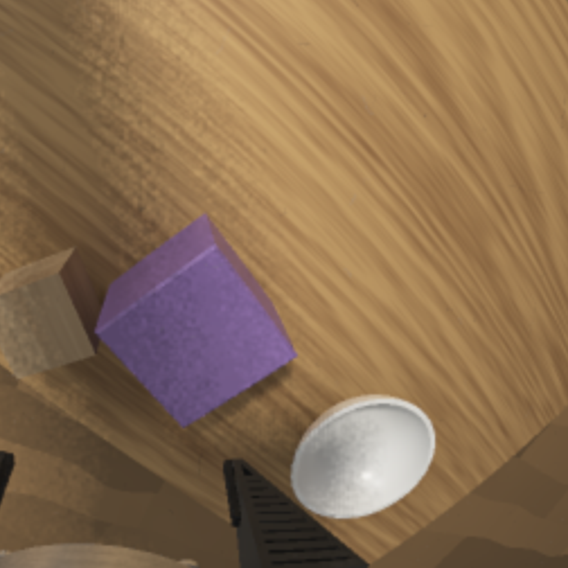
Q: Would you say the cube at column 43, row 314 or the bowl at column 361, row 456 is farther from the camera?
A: the bowl
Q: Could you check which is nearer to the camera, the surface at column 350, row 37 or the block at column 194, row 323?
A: the block at column 194, row 323
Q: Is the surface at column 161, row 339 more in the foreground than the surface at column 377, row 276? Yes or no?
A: yes
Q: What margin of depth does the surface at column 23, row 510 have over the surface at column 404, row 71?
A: 0.046 meters
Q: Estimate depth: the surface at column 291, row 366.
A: 0.275 meters
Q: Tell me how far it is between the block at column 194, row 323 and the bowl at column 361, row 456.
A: 0.168 meters
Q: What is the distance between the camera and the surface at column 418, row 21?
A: 0.225 meters
